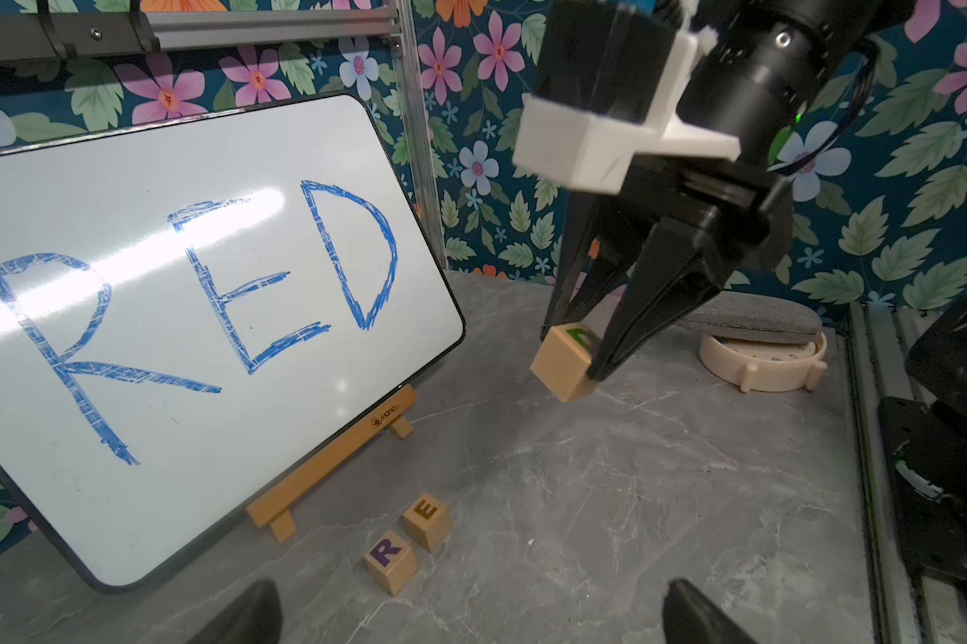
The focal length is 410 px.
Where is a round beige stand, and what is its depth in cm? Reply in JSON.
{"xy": [770, 368], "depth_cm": 47.3}
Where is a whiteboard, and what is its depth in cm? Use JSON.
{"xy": [179, 291], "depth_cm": 34.7}
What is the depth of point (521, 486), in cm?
41.8
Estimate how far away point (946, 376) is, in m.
0.29
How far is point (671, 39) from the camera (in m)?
0.12
